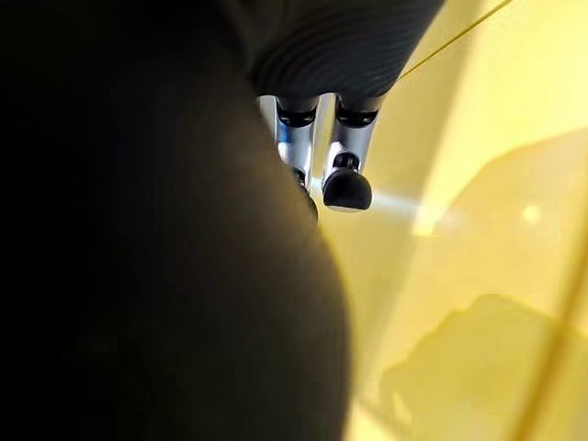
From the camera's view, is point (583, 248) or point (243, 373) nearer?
point (243, 373)

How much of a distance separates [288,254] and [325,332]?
0.055 feet

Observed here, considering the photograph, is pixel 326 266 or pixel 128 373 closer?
pixel 128 373

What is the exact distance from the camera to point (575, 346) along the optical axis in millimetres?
144

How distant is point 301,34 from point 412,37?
27 mm

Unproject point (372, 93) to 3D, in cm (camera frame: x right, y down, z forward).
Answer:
(2.6, -4.0, 8.2)

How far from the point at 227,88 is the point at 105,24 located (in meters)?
0.02

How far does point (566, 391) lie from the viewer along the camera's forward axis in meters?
0.14

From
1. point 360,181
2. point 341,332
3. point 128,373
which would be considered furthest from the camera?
point 360,181

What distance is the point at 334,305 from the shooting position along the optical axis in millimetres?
60

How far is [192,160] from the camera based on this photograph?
4.6 cm

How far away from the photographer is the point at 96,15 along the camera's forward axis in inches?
1.58

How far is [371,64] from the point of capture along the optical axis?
0.07 metres

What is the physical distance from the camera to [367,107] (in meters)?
0.10

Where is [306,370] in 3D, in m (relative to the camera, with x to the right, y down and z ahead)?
(0.005, 0.024, 0.052)

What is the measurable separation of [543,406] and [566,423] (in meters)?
0.01

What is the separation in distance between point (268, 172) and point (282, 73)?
3.1cm

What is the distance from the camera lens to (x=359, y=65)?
71mm

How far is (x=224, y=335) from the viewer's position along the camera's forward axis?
0.04 m

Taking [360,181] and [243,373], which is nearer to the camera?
[243,373]

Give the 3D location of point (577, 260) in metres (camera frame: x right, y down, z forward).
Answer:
(0.152, 0.013, 0.147)

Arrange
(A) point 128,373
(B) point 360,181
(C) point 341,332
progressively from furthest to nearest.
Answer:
(B) point 360,181 → (C) point 341,332 → (A) point 128,373

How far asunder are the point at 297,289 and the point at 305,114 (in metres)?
0.09
